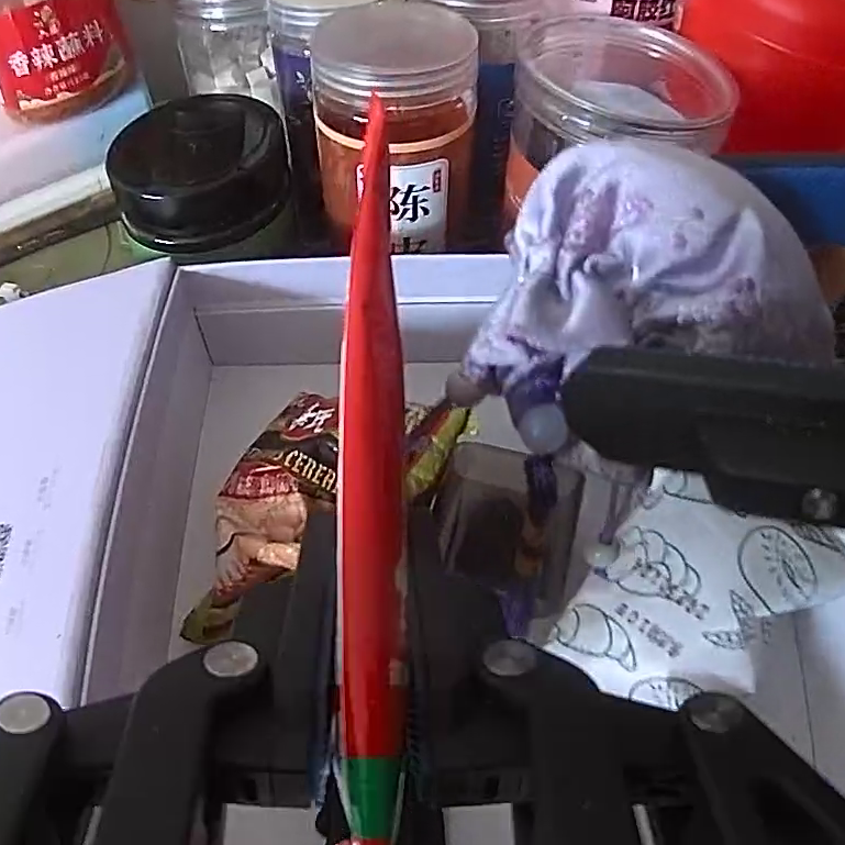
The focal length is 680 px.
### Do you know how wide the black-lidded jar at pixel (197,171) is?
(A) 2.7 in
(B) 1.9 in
(A) 2.7 in

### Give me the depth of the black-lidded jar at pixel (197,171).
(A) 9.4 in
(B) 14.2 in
(A) 9.4 in

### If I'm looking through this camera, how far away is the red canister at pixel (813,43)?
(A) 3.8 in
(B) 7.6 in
(B) 7.6 in

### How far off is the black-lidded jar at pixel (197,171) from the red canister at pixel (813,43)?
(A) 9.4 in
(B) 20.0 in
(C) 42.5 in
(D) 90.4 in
(A) 9.4 in

